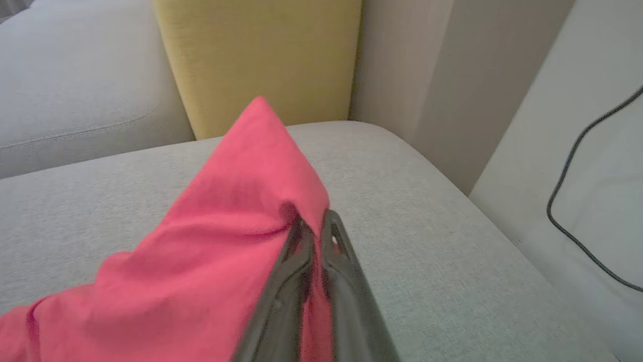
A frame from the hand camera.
What depth would a depth sensor at the camera report for point (428,227), in cm? Digits only.
26.9
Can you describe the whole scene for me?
A dark two-fingered gripper is pinching a bright pinkish-red cloth, which folds up into a peak above the jaws. Behind it is grey upholstered furniture with a mustard-yellow cushion or panel at the top. A thin dark cable hangs against a pale surface on the right.
The grey fabric sofa seat located at (432,265) is how far from point (68,31), in cm? Digits only.
102.0
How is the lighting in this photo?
The lighting is soft and fairly even, with no harsh shadows.
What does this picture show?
It shows a gripper holding a bright pinkish-red piece of fabric over a grey upholstered seat.
